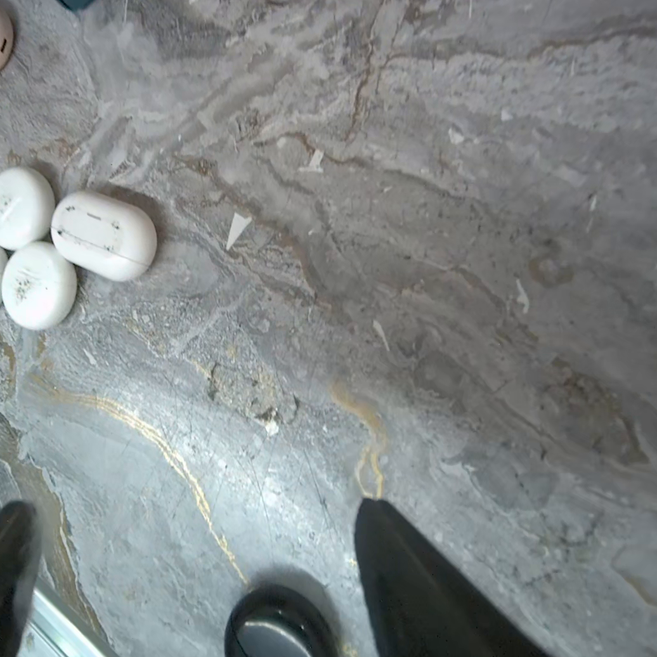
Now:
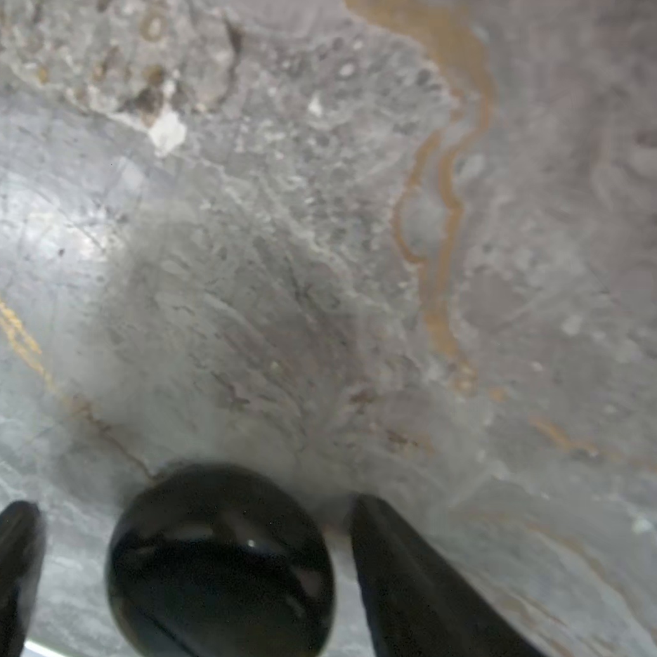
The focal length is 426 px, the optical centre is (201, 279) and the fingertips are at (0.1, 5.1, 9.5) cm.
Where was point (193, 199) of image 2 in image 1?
[280, 454]
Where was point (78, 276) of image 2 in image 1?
[231, 478]
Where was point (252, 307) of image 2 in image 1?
[302, 505]
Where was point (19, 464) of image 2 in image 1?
[187, 572]
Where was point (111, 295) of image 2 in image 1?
[243, 488]
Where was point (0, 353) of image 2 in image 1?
[191, 507]
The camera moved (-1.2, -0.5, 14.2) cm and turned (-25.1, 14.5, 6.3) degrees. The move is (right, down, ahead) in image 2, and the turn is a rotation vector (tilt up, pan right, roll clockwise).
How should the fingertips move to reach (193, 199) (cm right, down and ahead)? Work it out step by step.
Same point in image 1: (280, 454)
Lens distortion: small, but non-square pixels can throw off triangulation
Depth ~ 7.7 cm
Right of the camera = (x - centre x) * depth / focal length = (193 - 201) * 7.7 / 426 = -0.1 cm
Down from the camera = (y - centre y) * depth / focal length = (199 - 279) * 7.7 / 426 = -1.4 cm
Offset = (right, down, depth) - fingertips = (-0.1, -1.4, 7.7) - (0.1, 5.1, 9.5) = (-0.2, -6.5, -1.8) cm
Between the fingers? no
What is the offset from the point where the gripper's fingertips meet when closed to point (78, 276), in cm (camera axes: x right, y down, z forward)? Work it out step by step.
Same point in image 1: (231, 478)
Lens distortion: small
With the camera's turn undone = (231, 478) rotated by (25.1, -14.5, -6.3) degrees = (133, 281)
Parallax in x = 133 - 78 = 55 px
Pixels from centre = 133 - 201 = -68 px
Depth = (focal length * move right - pixels from centre * move ahead) / parallax = (426 * (-1.2) - (-68) * 14.2) / 55 = (-511.2 - (-965.6)) / 55 = 454.4 / 55 = 8.3 cm
Right of the camera = (x - centre x) * depth / focal length = (78 - 201) * 8.3 / 426 = -2.4 cm
Down from the camera = (y - centre y) * depth / focal length = (276 - 279) * 8.3 / 426 = -0.1 cm
Offset = (right, down, depth) - fingertips = (-2.4, -0.1, 8.3) - (0.1, 5.1, 9.5) = (-2.5, -5.2, -1.2) cm
Between the fingers? no
